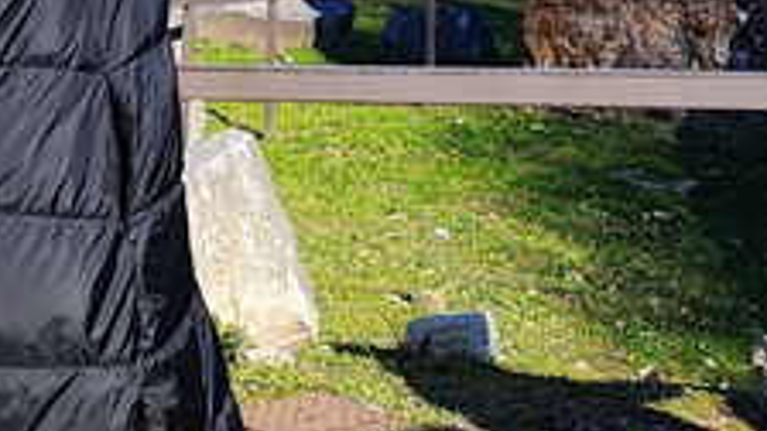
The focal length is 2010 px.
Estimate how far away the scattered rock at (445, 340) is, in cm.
477.0
